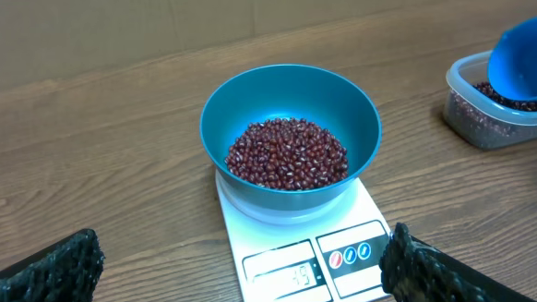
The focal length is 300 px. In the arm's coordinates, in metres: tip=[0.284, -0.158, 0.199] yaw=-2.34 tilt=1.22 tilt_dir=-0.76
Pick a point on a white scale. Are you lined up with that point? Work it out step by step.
White scale: at (307, 252)
Going straight down, the gripper lands: below the image
Error right in the image ≈ 0.051 m
Error up in the image ≈ 0.077 m
Image right, in the arm's axes = (cos(yaw), sin(yaw)) = (cos(-2.34), sin(-2.34)) = (-0.696, -0.718)
Image up, in the arm's axes = (-sin(yaw), cos(yaw)) = (0.718, -0.696)
Move = error right × image right + error up × image up = 0.051 × (-0.696, -0.718) + 0.077 × (0.718, -0.696) = (0.020, -0.090) m
Goal = tip + move = (0.284, -0.158) + (0.020, -0.090) = (0.304, -0.248) m
Distance to move = √(0.020² + (-0.090)²) = 0.092 m
Lined up (within 0.02 m)? 0.092 ≥ 0.02, so no
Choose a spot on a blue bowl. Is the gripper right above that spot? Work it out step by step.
Blue bowl: at (282, 90)
Going straight down, the gripper lands: below the image
Error right in the image ≈ 0.037 m
Error up in the image ≈ 0.246 m
Image right, in the arm's axes = (cos(yaw), sin(yaw)) = (cos(-2.34), sin(-2.34)) = (-0.696, -0.718)
Image up, in the arm's axes = (-sin(yaw), cos(yaw)) = (0.718, -0.696)
Move = error right × image right + error up × image up = 0.037 × (-0.696, -0.718) + 0.246 × (0.718, -0.696) = (0.151, -0.198) m
Goal = tip + move = (0.284, -0.158) + (0.151, -0.198) = (0.435, -0.356) m
Distance to move = √(0.151² + (-0.198)²) = 0.249 m
Lined up (within 0.02 m)? 0.249 ≥ 0.02, so no
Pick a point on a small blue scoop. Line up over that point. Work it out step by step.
Small blue scoop: at (515, 70)
Going straight down, the gripper lands: below the image
Error right in the image ≈ 0.302 m
Error up in the image ≈ 0.250 m
Image right, in the arm's axes = (cos(yaw), sin(yaw)) = (cos(-2.34), sin(-2.34)) = (-0.696, -0.718)
Image up, in the arm's axes = (-sin(yaw), cos(yaw)) = (0.718, -0.696)
Move = error right × image right + error up × image up = 0.302 × (-0.696, -0.718) + 0.250 × (0.718, -0.696) = (-0.031, -0.391) m
Goal = tip + move = (0.284, -0.158) + (-0.031, -0.391) = (0.253, -0.549) m
Distance to move = √((-0.031)² + (-0.391)²) = 0.392 m
Lined up before moving (within 0.02 m)? 0.392 ≥ 0.02, so no
